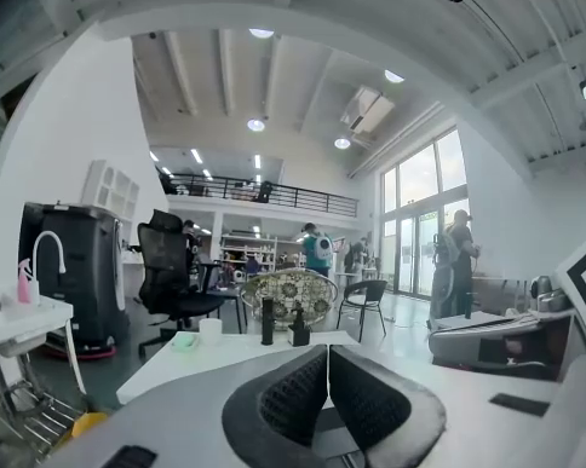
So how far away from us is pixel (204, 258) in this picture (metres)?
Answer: Approximately 1.8m.
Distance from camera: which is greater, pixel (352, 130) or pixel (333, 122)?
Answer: Pixel (333, 122).
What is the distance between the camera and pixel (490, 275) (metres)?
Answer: Approximately 1.9m.
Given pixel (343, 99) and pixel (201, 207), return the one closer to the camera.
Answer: Pixel (343, 99).
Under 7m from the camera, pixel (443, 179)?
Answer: Yes.
